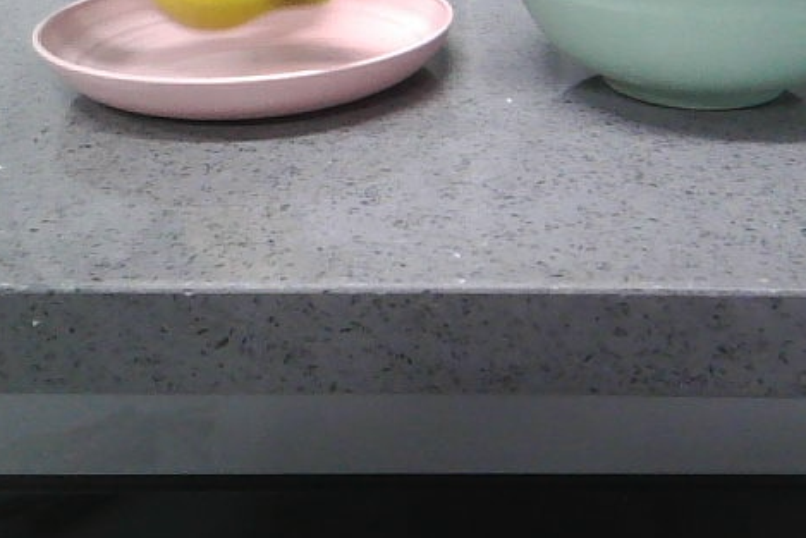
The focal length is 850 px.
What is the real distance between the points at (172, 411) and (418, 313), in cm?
10.4
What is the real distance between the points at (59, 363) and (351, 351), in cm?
9.1
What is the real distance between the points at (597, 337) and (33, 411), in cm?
19.5
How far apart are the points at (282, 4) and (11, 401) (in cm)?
16.9
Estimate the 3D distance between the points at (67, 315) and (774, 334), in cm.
21.3
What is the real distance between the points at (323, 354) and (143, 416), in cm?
8.2
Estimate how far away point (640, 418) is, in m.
0.293
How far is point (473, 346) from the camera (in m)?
0.257
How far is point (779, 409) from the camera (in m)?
0.291
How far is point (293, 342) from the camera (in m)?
0.257
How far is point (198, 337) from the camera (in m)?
0.257
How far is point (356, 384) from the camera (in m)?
0.263
